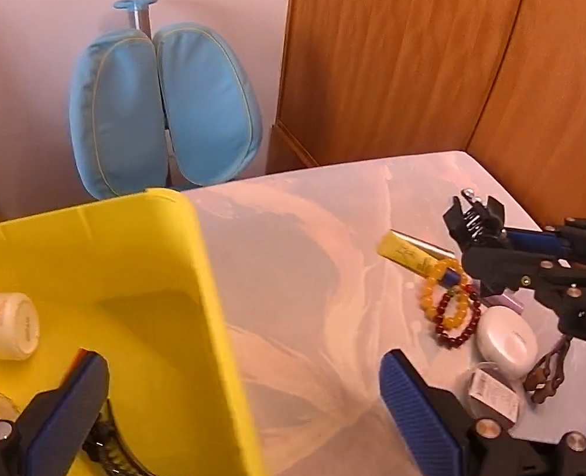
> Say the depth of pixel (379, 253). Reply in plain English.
Relative to the camera, pixel (379, 253) sits at a depth of 39.6 cm.
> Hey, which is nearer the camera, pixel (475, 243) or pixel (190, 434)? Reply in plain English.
Measured from the camera, the closer of pixel (475, 243) and pixel (190, 434) is pixel (475, 243).
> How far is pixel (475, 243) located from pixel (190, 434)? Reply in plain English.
Taking depth into account, pixel (475, 243) and pixel (190, 434) are 23.3 cm apart.
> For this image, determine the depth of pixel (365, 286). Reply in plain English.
The depth of pixel (365, 286) is 36.3 cm.
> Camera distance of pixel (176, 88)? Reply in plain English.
Pixel (176, 88) lies at roughly 70.3 cm from the camera.
